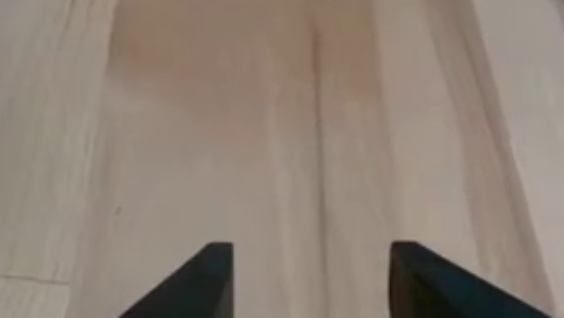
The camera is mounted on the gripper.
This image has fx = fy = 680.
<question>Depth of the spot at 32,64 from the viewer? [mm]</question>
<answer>198 mm</answer>
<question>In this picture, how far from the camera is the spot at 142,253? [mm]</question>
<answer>176 mm</answer>
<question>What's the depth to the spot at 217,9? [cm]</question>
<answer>23.3 cm</answer>
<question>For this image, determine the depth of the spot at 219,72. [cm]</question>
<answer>21.8 cm</answer>
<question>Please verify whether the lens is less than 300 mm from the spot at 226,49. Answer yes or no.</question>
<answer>Yes</answer>
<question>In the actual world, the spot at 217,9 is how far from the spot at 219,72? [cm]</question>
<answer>2.8 cm</answer>
